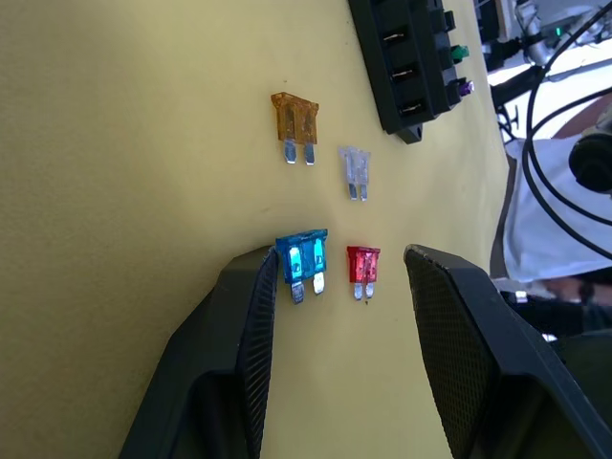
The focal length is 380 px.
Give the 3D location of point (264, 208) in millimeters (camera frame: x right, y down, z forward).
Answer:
(-12, -5, 104)

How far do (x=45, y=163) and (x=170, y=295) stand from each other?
33 mm

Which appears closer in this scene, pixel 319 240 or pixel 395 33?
pixel 319 240

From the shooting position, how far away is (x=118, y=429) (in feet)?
0.216

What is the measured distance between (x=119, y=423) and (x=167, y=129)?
5.8cm

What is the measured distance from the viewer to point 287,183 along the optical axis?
115 mm

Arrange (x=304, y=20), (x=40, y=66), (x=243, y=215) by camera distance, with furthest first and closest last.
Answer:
1. (x=304, y=20)
2. (x=243, y=215)
3. (x=40, y=66)

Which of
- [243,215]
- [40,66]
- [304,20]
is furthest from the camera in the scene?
[304,20]

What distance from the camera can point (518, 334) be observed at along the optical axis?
0.198ft

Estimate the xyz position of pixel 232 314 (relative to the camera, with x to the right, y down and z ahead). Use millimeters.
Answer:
(-13, 15, 66)

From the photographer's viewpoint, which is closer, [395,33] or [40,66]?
[40,66]

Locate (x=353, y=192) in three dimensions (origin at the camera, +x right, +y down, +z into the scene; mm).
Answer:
(18, -13, 145)

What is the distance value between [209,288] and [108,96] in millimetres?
44

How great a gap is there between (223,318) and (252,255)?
0.025 meters

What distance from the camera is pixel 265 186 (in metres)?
0.106

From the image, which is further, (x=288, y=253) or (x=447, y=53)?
(x=447, y=53)

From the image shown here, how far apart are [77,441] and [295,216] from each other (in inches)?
2.96

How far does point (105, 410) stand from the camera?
0.065 metres

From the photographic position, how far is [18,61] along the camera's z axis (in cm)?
6.1

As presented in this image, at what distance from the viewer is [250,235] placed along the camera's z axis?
9.8 cm

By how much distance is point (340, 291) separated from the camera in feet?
0.421

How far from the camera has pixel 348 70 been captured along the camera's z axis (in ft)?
0.523

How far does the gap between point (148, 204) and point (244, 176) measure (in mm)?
30
